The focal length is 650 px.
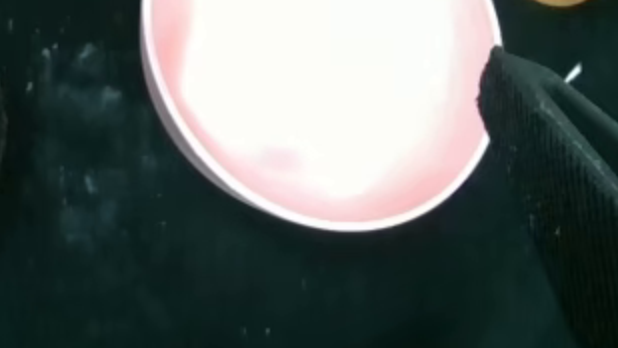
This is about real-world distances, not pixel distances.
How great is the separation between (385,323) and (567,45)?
0.200 meters

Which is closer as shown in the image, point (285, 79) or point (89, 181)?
point (89, 181)

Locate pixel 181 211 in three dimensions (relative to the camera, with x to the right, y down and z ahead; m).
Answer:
(-0.055, 0.016, 0.276)

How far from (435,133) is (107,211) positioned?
0.140 m

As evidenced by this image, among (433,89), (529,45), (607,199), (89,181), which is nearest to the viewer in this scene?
(607,199)

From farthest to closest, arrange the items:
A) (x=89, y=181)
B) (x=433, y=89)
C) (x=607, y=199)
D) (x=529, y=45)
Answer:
(x=529, y=45)
(x=433, y=89)
(x=89, y=181)
(x=607, y=199)

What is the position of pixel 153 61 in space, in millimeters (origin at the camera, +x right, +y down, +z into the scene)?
(-50, -37, 203)

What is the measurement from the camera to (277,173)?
0.942 ft

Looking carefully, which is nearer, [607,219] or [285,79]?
[607,219]

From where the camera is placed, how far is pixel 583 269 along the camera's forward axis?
10.2cm

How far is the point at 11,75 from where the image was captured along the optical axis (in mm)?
248

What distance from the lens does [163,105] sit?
209mm

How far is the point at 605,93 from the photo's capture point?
0.406 metres

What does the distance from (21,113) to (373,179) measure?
149 millimetres

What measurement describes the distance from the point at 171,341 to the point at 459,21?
0.179 m

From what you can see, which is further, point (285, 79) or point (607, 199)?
point (285, 79)

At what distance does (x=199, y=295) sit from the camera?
0.904 ft

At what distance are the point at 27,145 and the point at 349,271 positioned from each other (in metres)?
0.155

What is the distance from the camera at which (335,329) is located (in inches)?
11.95

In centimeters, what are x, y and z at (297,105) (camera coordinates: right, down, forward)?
(-0.6, -3.2, 29.7)

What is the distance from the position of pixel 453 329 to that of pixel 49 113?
0.701 ft

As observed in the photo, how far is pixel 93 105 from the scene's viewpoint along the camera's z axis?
26.3 cm

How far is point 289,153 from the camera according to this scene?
292 mm
